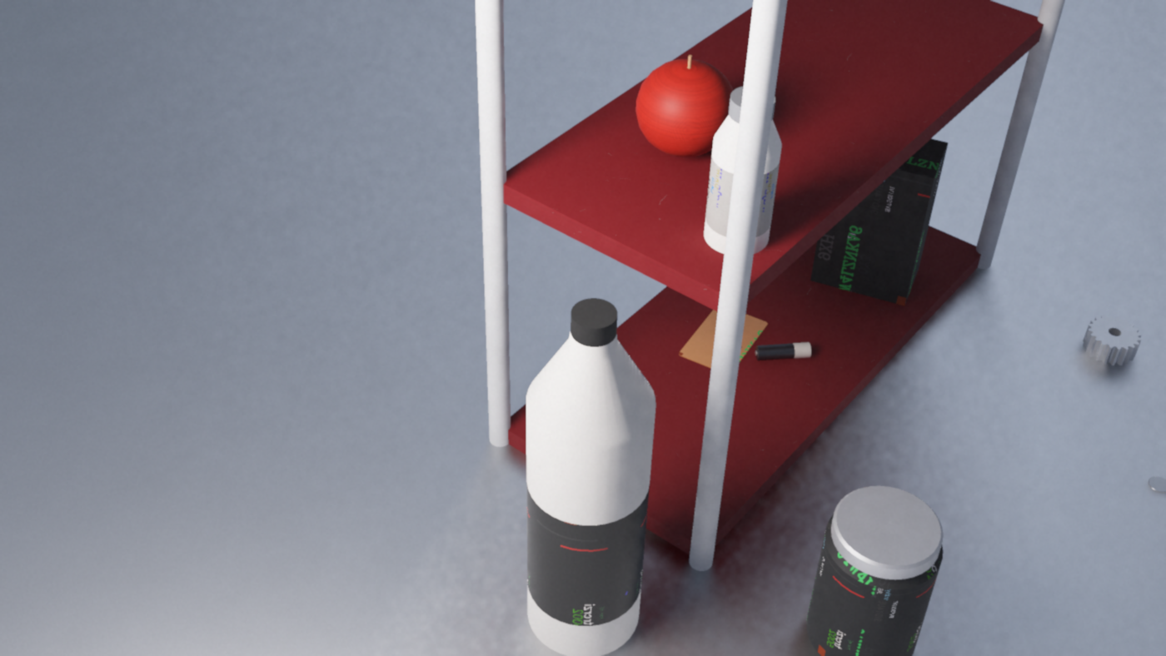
Operator: Tell me the distance from the viewpoint to the battery at (x=783, y=351). Measure in meters. No need to be exact. Number only.
Robot: 1.3
Operator: As seen in the photo, which lies farther from the camera: the gear at (x=1112, y=340) or the surface at (x=674, y=515)?
Robot: gear at (x=1112, y=340)
Operator: What is the Euclidean distance between the jar at (x=874, y=574) and the gear at (x=1112, y=340) (meters)? No need to be exact. Number only.
Robot: 0.5
Operator: Find the distance between the bottle at (x=587, y=488) and the camera. Measure in meters. No need to be exact. Number only.
Robot: 0.9
Operator: Depth reading at the jar at (x=874, y=574) (meters)? No need to be exact. Number only.
Robot: 1.0
Operator: Is the surface at (x=694, y=370) more distant from the camera than 2.2m? Return a boolean.
Robot: false
